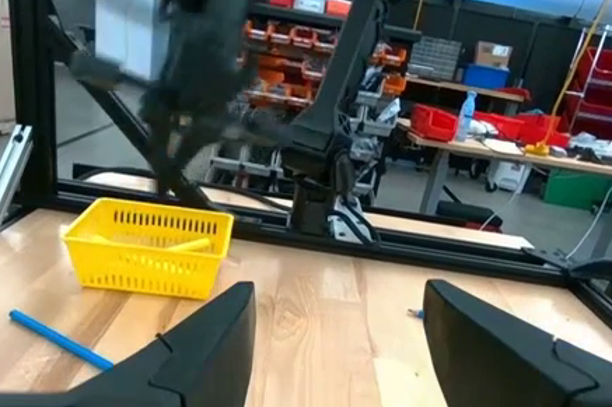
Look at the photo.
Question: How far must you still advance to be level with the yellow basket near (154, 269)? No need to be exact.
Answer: 29cm

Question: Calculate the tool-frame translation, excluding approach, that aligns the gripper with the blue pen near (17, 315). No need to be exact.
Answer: 25cm left, 15cm down

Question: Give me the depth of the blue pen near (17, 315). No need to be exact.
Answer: 38cm

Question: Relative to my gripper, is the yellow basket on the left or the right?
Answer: left

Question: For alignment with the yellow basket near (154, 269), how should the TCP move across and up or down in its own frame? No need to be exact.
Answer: 15cm left, 14cm down

